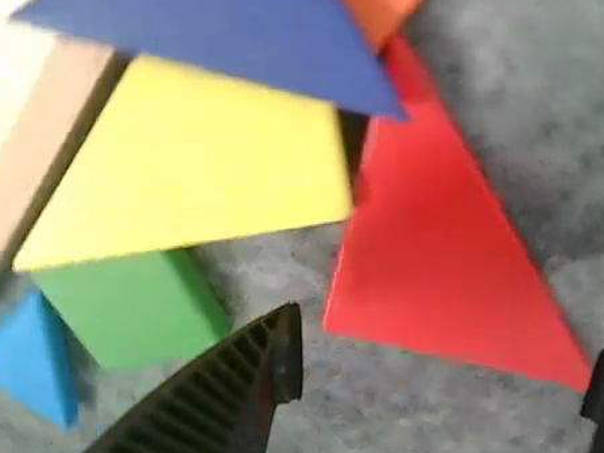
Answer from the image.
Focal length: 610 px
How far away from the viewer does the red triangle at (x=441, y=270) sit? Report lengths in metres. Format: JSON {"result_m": 0.133}
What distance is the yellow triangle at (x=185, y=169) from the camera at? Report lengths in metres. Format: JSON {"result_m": 0.123}
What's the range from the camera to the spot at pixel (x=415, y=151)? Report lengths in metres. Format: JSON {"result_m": 0.121}
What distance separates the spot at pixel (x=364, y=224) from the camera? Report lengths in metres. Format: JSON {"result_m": 0.129}
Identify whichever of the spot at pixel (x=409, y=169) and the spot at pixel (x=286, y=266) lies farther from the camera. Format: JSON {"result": "spot at pixel (x=286, y=266)"}
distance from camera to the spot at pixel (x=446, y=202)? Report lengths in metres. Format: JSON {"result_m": 0.125}
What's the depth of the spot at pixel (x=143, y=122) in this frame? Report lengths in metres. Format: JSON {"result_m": 0.120}
